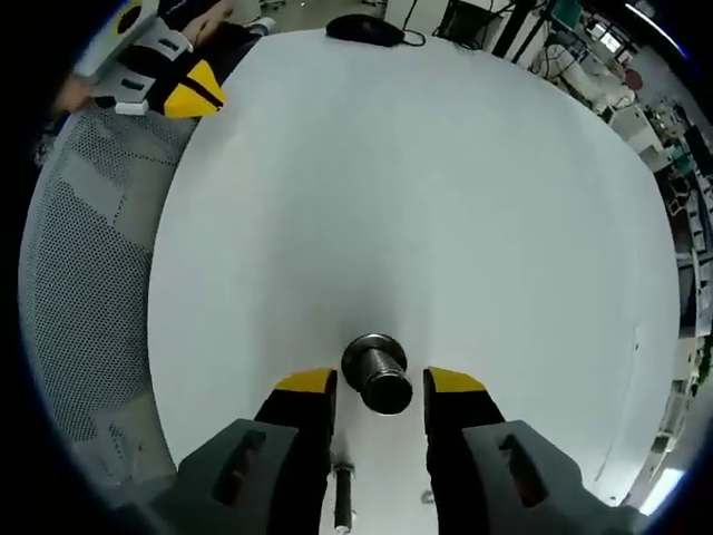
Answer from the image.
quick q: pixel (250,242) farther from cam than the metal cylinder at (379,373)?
Yes.

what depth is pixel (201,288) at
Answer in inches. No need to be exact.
5 inches.

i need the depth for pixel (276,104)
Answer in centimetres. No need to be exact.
18 centimetres.

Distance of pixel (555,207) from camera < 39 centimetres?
Yes.

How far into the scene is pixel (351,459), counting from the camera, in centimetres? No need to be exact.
12 centimetres.

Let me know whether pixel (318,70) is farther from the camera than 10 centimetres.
Yes.

